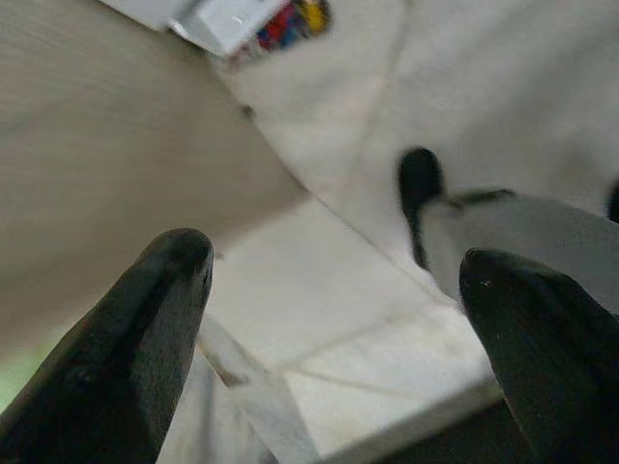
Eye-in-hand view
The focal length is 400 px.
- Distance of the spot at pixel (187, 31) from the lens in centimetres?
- roughly 48.4 cm
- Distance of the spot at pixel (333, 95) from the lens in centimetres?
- roughly 62.7 cm
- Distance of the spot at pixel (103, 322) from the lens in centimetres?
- roughly 6.3 cm
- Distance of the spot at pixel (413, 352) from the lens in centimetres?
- roughly 68.7 cm
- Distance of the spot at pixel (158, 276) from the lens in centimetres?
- roughly 7.2 cm
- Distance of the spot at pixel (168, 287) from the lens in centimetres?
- roughly 7.2 cm
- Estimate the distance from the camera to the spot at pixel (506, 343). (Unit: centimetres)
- roughly 8.2 cm
